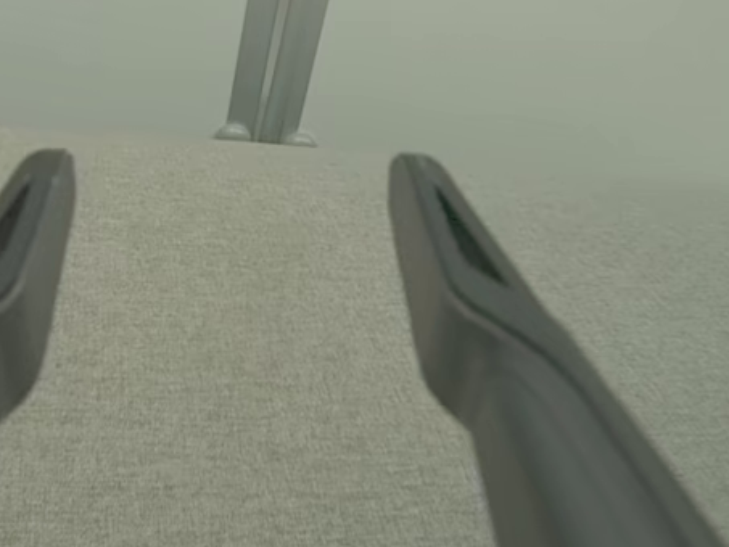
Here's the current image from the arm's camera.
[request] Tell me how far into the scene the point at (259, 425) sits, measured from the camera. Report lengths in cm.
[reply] 29.1 centimeters
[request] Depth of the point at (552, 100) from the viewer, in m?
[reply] 0.892 meters
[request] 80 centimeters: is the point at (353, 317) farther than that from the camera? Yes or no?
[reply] No
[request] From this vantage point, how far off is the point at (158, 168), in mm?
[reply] 434 millimeters
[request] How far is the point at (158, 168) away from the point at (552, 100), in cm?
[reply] 57.2 centimeters
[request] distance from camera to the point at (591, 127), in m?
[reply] 0.927 meters
